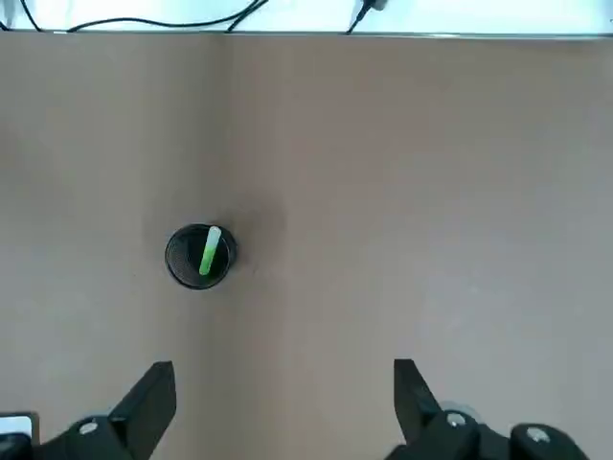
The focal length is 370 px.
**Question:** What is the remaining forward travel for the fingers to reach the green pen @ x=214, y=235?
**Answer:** Still 34.6cm.

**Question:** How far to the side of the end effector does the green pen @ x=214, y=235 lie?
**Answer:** 11.9cm left, approximately.

